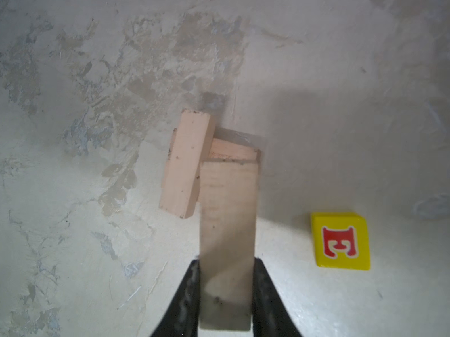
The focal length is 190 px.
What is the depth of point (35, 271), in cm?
23.9
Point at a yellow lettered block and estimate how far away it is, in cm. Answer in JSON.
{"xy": [339, 230], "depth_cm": 11.6}
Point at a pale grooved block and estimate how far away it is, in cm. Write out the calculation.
Position in the image: (229, 179)
Edges: (199, 243), (254, 245)
Size in pixels = sqrt((254 - 199)^2 + (245 - 243)^2) = 55 px
Real size: about 2.4 cm
Distance = focal length * real size / size in pixels = 190 * 2.4 / 55 = 8.3 cm
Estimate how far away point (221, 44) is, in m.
0.169
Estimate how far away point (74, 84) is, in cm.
23.2
